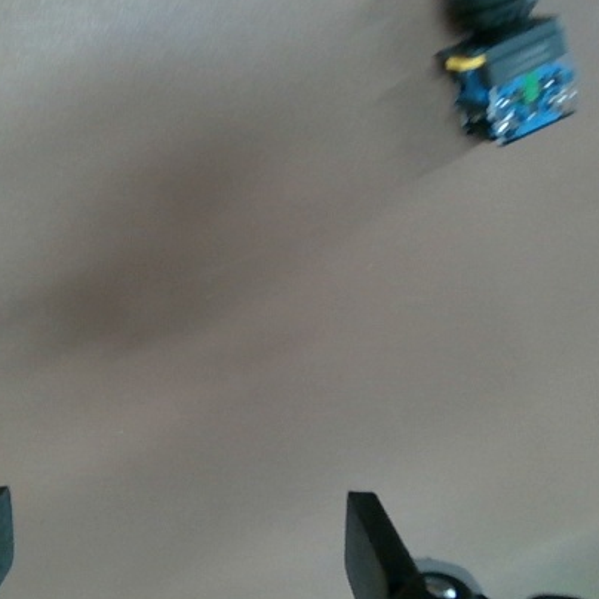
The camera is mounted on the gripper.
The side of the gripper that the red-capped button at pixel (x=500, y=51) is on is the right.
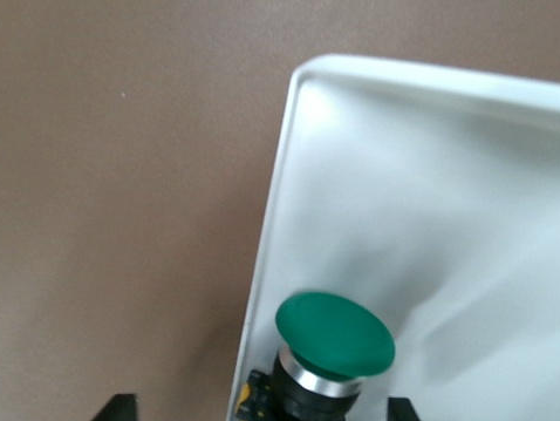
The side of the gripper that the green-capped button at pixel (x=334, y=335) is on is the right.
